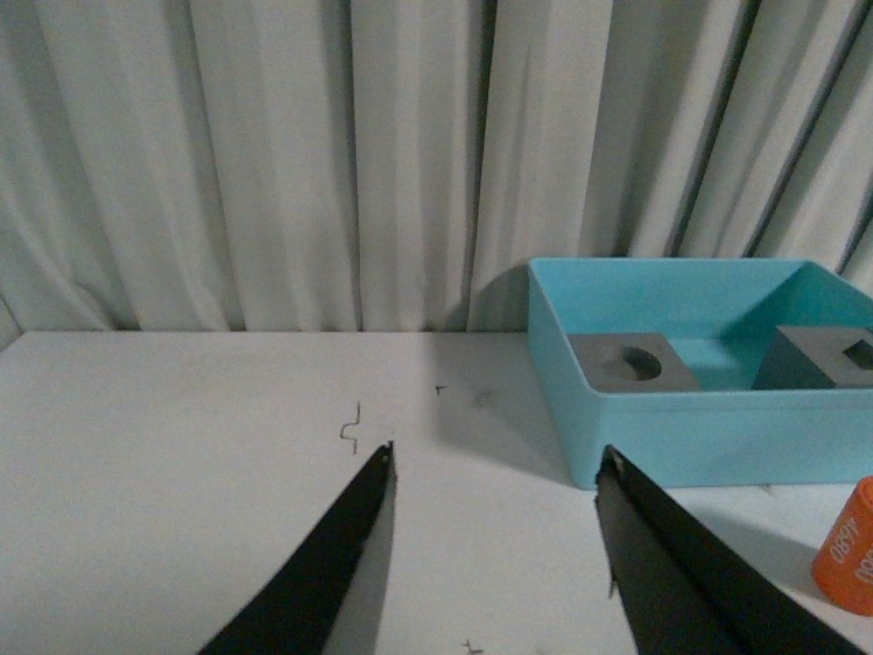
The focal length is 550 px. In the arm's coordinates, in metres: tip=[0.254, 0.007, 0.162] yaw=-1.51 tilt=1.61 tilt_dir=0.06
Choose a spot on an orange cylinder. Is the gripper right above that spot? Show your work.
Orange cylinder: at (843, 560)
Where the gripper would land: below the picture
Offset right in the picture ~ 0.260 m
Offset up in the picture ~ 0.157 m
Picture right, in the arm's axes = (cos(yaw), sin(yaw)) = (cos(-1.51), sin(-1.51)) = (0.061, -0.998)
Picture up, in the arm's axes = (-sin(yaw), cos(yaw)) = (0.998, 0.061)
Move = offset right * picture right + offset up * picture up = 0.260 * (0.061, -0.998) + 0.157 * (0.998, 0.061) = (0.173, -0.250) m
New position = tip + move = (0.254, 0.007) + (0.173, -0.250) = (0.427, -0.243) m
Length of the move = sqrt(0.173**2 + (-0.250)**2) = 0.304 m
Lined up (within 0.02 m)? 0.304 >= 0.02, so no
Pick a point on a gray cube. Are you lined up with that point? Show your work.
Gray cube: at (634, 362)
Where the gripper would land: below the picture
Offset right in the picture ~ 0.167 m
Offset up in the picture ~ 0.316 m
Picture right, in the arm's axes = (cos(yaw), sin(yaw)) = (cos(-1.51), sin(-1.51)) = (0.061, -0.998)
Picture up, in the arm's axes = (-sin(yaw), cos(yaw)) = (0.998, 0.061)
Move = offset right * picture right + offset up * picture up = 0.167 * (0.061, -0.998) + 0.316 * (0.998, 0.061) = (0.326, -0.147) m
New position = tip + move = (0.254, 0.007) + (0.326, -0.147) = (0.580, -0.140) m
Length of the move = sqrt(0.326**2 + (-0.147)**2) = 0.358 m
Lined up (within 0.02 m)? 0.358 >= 0.02, so no
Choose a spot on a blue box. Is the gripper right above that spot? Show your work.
Blue box: at (726, 433)
Where the gripper would land: below the picture
Offset right in the picture ~ 0.213 m
Offset up in the picture ~ 0.240 m
Picture right, in the arm's axes = (cos(yaw), sin(yaw)) = (cos(-1.51), sin(-1.51)) = (0.061, -0.998)
Picture up, in the arm's axes = (-sin(yaw), cos(yaw)) = (0.998, 0.061)
Move = offset right * picture right + offset up * picture up = 0.213 * (0.061, -0.998) + 0.240 * (0.998, 0.061) = (0.253, -0.198) m
New position = tip + move = (0.254, 0.007) + (0.253, -0.198) = (0.507, -0.191) m
Length of the move = sqrt(0.253**2 + (-0.198)**2) = 0.321 m
Lined up (within 0.02 m)? 0.321 >= 0.02, so no
